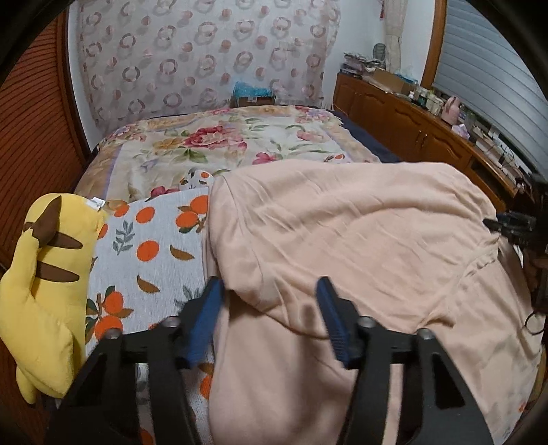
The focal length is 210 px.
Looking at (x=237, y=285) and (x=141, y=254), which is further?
(x=141, y=254)

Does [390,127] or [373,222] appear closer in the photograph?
[373,222]

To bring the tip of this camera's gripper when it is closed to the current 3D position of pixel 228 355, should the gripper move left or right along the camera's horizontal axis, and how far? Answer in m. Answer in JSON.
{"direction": "left", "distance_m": 0.024}

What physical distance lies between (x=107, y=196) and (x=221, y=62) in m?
1.49

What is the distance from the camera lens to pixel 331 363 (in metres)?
0.10

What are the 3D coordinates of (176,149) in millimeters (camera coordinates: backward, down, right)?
(-729, -316, -364)

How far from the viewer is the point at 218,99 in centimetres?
152.7

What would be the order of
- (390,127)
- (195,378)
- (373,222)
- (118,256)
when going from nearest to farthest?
(195,378), (118,256), (373,222), (390,127)

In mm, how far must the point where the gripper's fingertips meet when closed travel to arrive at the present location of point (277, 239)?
39

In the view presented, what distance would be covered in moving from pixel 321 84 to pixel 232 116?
1.22 meters

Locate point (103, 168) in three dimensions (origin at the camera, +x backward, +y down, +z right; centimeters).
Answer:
(-59.2, -23.3, -63.2)

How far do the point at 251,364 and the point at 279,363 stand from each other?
0.02 metres

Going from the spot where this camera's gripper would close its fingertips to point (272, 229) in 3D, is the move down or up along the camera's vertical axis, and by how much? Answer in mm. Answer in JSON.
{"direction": "up", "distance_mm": 35}

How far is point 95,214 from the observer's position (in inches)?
11.62

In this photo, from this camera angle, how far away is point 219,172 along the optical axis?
2.032 ft

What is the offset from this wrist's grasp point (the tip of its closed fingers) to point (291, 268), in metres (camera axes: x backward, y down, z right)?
(-0.012, -0.008, 0.015)

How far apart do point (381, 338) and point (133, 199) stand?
64.8cm

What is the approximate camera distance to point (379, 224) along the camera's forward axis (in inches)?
7.26

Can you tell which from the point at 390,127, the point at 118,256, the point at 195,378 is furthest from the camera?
the point at 390,127

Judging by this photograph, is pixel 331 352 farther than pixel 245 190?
No

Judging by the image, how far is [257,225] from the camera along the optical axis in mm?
162

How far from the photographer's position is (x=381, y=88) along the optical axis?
1.23 m

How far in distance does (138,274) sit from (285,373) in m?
0.13

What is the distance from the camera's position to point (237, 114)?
3.345 ft

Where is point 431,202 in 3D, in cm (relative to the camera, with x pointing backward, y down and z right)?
(-21.3, -3.5, 21.0)

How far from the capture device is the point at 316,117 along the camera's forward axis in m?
1.08

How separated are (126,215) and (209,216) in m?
0.09
